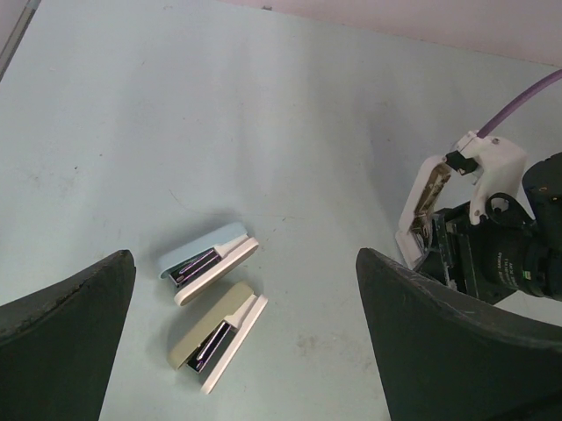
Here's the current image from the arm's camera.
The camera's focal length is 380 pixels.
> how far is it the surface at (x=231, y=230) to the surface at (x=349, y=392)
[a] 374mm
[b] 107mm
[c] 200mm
c
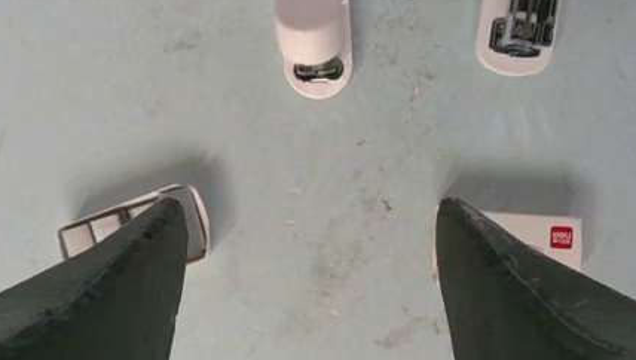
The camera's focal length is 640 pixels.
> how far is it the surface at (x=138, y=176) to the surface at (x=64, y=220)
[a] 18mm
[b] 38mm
b
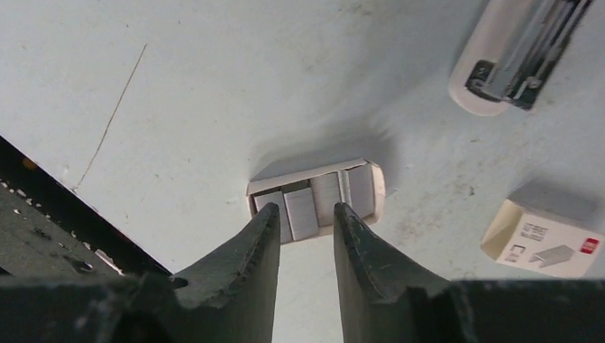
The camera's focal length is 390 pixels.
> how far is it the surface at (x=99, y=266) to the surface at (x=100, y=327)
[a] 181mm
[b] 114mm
a
